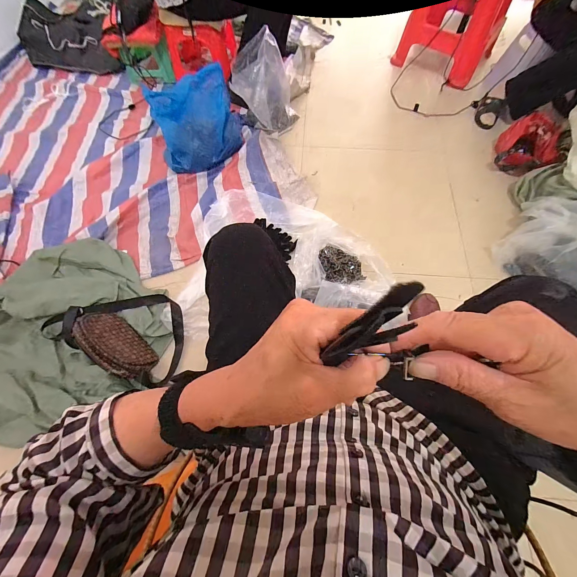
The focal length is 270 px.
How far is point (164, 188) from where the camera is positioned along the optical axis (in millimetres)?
1083

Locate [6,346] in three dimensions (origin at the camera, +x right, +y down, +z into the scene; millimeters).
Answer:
(-895, 185, 848)

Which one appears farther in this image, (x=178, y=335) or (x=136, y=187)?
(x=136, y=187)

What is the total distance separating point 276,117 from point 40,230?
1064mm

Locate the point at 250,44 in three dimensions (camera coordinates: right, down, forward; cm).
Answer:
(-14.6, -93.0, 102.0)

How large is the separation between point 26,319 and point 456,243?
1.488m

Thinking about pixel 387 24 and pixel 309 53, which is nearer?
pixel 309 53

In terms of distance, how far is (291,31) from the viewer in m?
1.560

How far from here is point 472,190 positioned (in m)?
1.043

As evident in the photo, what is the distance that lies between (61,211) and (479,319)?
1420mm

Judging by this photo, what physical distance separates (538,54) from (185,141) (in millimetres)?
1495

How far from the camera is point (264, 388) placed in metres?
0.157

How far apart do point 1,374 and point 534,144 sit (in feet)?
6.760

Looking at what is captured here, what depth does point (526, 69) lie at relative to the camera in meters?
1.137

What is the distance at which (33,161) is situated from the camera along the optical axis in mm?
1206

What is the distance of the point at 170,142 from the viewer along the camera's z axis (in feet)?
3.461

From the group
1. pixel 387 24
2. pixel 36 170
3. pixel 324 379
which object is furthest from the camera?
pixel 387 24

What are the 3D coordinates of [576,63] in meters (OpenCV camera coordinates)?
(1.106, -0.864, 1.027)

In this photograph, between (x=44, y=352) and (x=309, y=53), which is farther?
(x=309, y=53)

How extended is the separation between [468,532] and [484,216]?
3.584 ft

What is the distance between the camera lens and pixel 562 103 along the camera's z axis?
43.52 inches

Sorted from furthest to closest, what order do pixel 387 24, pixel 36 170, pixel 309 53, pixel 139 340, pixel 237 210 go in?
1. pixel 387 24
2. pixel 309 53
3. pixel 36 170
4. pixel 237 210
5. pixel 139 340

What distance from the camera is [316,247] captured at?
881 millimetres
